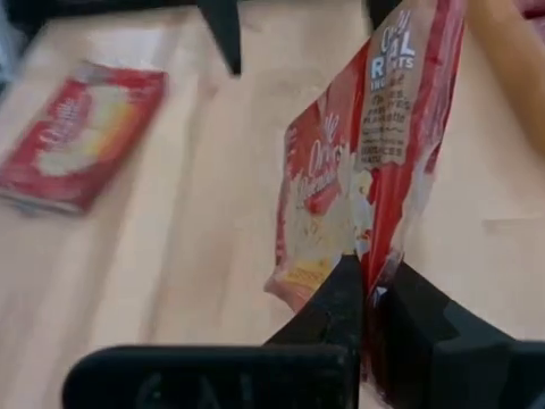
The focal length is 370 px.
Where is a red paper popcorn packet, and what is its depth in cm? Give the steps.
Pixel: (81, 136)
Edges: (30, 203), (135, 71)
Apparent size = √((135 - 30)² + (203 - 71)²) = 169 px
Actual size ≈ 15.6 cm
Depth = focal length · actual size / apparent size = 370 · 15.6 / 169 = 34.2 cm
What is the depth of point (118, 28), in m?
0.423
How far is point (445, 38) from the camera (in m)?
0.086
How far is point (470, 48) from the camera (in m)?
0.354
